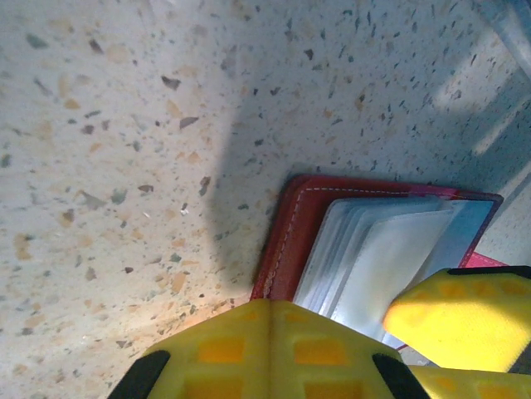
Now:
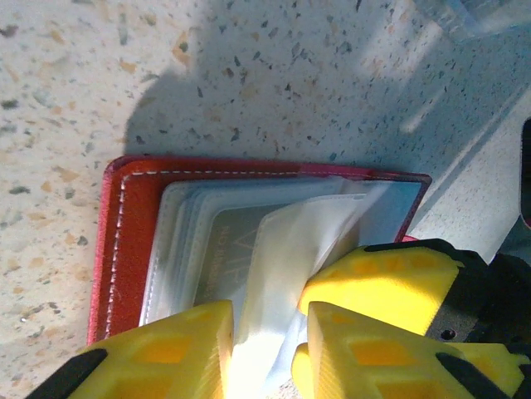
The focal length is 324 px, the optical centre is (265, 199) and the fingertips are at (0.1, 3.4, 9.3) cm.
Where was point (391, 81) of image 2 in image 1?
[468, 107]
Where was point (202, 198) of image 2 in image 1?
[359, 214]
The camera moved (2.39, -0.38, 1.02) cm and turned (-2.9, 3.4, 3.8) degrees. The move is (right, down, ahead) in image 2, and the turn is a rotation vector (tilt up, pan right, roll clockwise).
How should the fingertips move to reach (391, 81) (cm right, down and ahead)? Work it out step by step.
Match in image 1: (468, 107)
Lens distortion: small
Corrected for the turn = (468, 107) rotated by (2.9, -3.4, -3.8) degrees = (438, 80)
Parallax in x = 438 - 391 = 47 px
Pixels from centre = 438 - 265 = 173 px
Depth = (focal length · move right - pixels from centre · move ahead) / parallax = (324 · 2.39 - 173 · 1.02) / 47 = (774.36 - 176.46) / 47 = 597.9 / 47 = 12.7 cm
Right of the camera = (x - centre x) · depth / focal length = (391 - 265) · 12.7 / 324 = 4.9 cm
Down from the camera = (y - centre y) · depth / focal length = (81 - 199) · 12.7 / 324 = -4.6 cm
Offset = (right, down, depth) - fingertips = (4.9, -4.6, 12.7) - (0.1, 3.4, 9.3) = (4.8, -8.0, 3.4) cm
Is that point where the fingertips would close? no
